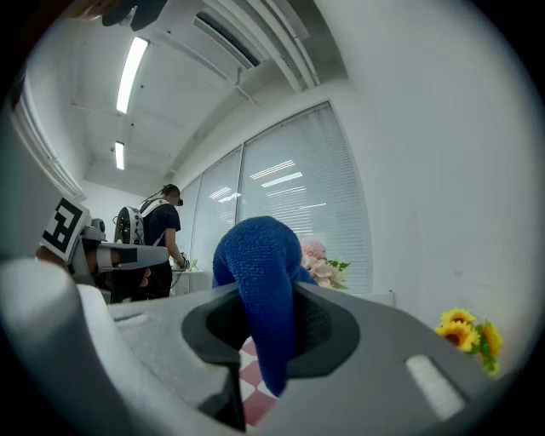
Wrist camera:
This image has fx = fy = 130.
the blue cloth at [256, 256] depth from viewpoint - 3 inches
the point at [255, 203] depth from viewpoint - 46 inches
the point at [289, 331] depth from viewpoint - 3 inches
